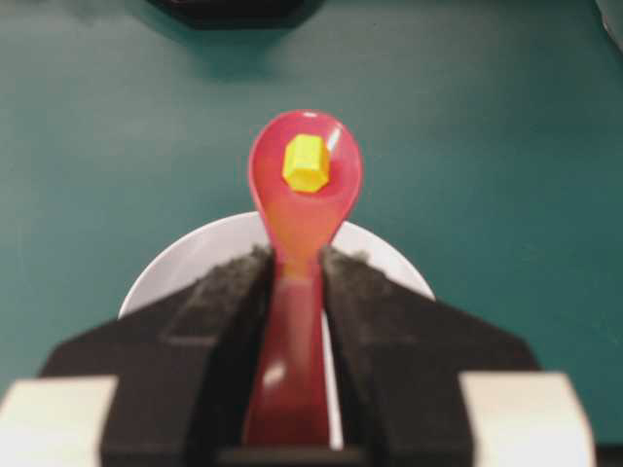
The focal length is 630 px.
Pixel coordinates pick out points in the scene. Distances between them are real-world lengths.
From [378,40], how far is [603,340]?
33.6 cm

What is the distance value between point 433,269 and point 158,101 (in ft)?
0.853

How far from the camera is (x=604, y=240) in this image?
429 millimetres

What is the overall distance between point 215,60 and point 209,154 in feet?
0.398

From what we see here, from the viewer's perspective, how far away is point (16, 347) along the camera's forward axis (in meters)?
0.355

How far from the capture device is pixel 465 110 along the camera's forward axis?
1.696ft

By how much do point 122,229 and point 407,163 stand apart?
210 mm

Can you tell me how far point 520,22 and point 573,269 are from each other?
1.008 ft

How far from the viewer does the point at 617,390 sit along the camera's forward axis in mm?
354

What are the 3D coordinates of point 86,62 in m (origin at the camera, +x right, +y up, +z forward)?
(-0.188, 0.153, 0.538)

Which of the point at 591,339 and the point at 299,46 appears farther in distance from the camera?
the point at 299,46

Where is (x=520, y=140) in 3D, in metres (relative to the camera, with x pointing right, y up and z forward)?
(0.166, 0.080, 0.495)

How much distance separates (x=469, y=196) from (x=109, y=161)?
0.855 feet

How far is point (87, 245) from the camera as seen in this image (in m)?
0.406

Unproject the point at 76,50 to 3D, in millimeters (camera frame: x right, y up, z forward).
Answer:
(-201, 168, 549)

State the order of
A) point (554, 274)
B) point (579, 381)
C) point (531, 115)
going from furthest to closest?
point (531, 115), point (554, 274), point (579, 381)

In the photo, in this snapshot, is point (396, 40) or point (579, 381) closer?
point (579, 381)

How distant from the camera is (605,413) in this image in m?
0.345

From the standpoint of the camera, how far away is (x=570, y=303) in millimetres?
394

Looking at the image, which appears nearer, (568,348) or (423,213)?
(568,348)

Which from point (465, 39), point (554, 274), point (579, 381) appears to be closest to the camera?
point (579, 381)

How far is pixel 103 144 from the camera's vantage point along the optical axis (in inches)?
18.53

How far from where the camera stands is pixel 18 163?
45.4cm
